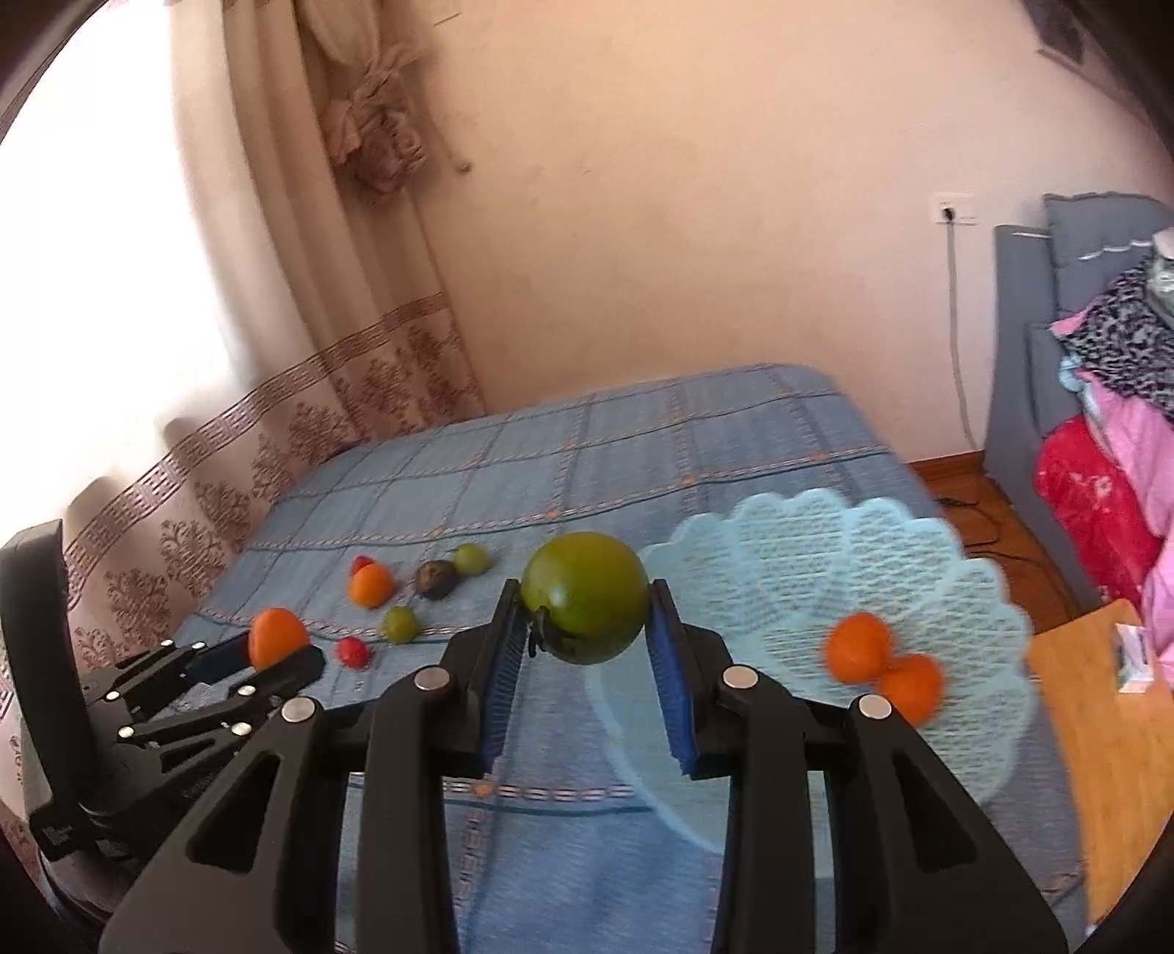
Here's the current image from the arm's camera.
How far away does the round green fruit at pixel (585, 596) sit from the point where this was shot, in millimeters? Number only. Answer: 104
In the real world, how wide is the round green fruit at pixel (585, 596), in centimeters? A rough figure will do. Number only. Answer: 3
